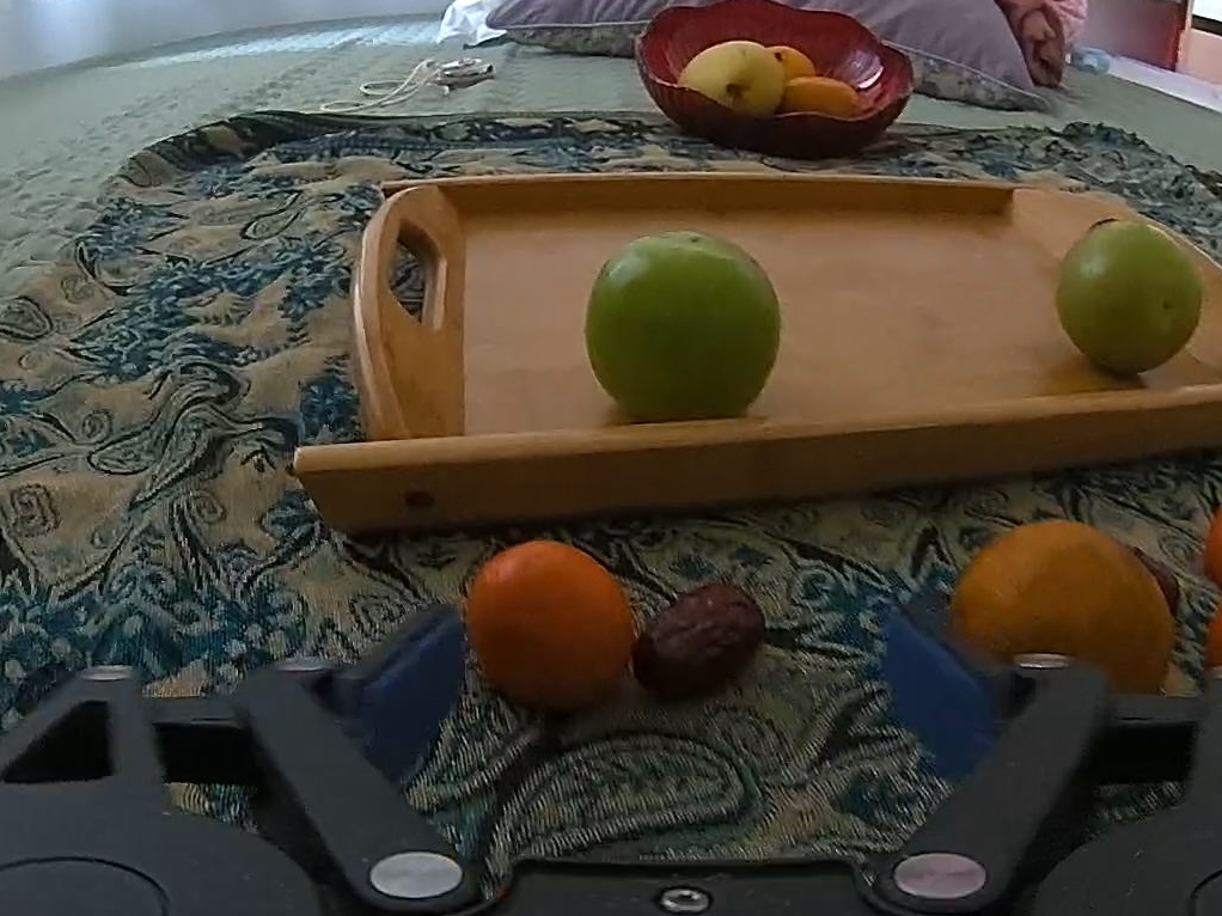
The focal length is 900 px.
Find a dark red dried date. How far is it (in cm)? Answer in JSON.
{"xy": [710, 631], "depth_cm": 18.4}
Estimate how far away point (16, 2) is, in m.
1.205
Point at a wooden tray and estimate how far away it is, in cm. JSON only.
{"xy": [929, 362], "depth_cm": 31.7}
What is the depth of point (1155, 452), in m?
0.273
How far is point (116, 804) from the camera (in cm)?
6.0
